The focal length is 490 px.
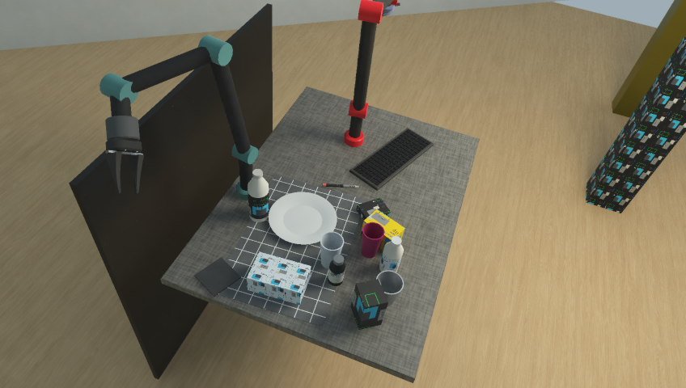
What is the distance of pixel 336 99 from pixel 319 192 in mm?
556

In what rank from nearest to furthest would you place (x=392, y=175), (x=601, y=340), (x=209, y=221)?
(x=209, y=221)
(x=392, y=175)
(x=601, y=340)

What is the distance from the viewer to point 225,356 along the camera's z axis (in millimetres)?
2151

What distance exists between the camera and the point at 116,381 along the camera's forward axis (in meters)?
2.032

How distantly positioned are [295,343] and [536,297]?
1.260 meters

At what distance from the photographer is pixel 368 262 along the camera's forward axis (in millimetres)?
1522

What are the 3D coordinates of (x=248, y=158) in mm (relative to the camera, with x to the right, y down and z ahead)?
(-289, -108, 1505)

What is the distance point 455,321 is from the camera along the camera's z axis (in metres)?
2.384

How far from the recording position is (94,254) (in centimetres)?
243.5

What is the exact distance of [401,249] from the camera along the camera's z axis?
1.433 m

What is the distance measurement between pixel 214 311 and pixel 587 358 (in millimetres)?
1771

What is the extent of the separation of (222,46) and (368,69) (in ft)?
1.878

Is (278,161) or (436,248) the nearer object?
(436,248)

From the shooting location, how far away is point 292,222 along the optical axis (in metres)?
1.591

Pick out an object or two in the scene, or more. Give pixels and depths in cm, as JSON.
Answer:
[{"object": "bottle", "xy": [391, 255], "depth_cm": 142.5}, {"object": "tile", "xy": [218, 276], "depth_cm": 142.4}, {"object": "plate", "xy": [302, 217], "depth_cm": 160.9}, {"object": "box", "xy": [278, 278], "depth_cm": 137.2}]

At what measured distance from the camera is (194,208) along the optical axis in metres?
1.855

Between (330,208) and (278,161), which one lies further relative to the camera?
(278,161)

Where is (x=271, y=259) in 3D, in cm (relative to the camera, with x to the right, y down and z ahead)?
(-20.6, 18.8, 141.4)
